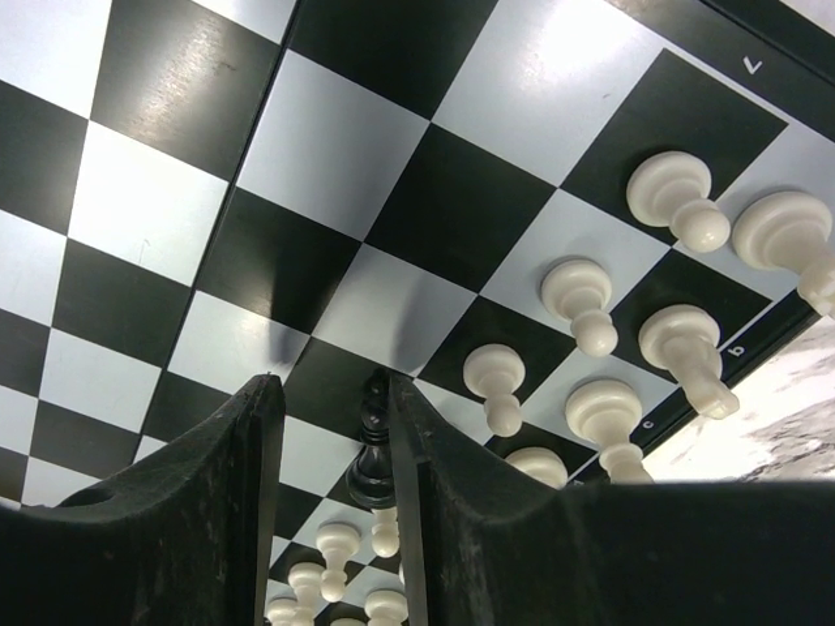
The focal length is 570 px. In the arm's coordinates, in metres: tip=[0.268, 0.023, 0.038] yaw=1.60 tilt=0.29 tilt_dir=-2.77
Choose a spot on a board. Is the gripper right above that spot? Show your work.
Board: at (149, 201)
Spot straight below the gripper: (338, 366)
Offset right in the picture ≈ -0.042 m
Offset up in the picture ≈ 0.048 m
Picture right, in the arm's axes = (cos(yaw), sin(yaw)) = (cos(1.60), sin(1.60)) = (-0.029, 1.000)
Picture up, in the arm's axes = (-sin(yaw), cos(yaw)) = (-1.000, -0.029)
Move = offset right × picture right + offset up × picture up = -0.042 × (-0.029, 1.000) + 0.048 × (-1.000, -0.029) = (-0.047, -0.043) m
Goal = tip + move = (0.268, 0.023) + (-0.047, -0.043) = (0.221, -0.020) m
Distance to move = √((-0.047)² + (-0.043)²) = 0.064 m
Lined up (within 0.02 m)? 0.064 ≥ 0.02, so no
